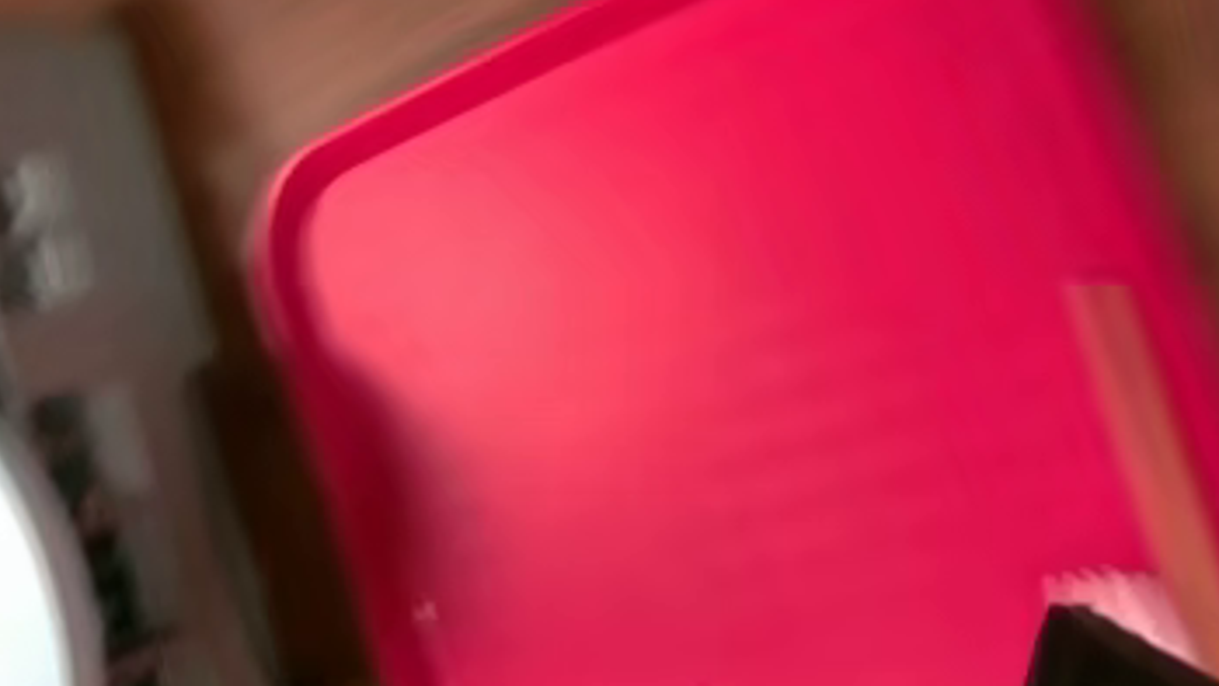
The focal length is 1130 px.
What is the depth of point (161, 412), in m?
0.460
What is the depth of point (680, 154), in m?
0.377
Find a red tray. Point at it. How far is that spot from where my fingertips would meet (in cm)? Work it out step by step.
Where the fingertips would meet: pixel (477, 654), depth ≈ 9.5 cm
Red tray: pixel (666, 276), depth ≈ 38.2 cm
Ahead = object depth - fingertip depth = 38.2 - 9.5 = 28.7 cm
Right of the fingertips ≈ 6.3 cm
Down from the fingertips ≈ -2.2 cm
Straight-line distance = sqrt(ahead^2 + right^2 + down^2) = sqrt(28.7^2 + 6.3^2 + (-2.2)^2) = 29.5 cm
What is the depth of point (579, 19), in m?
0.381
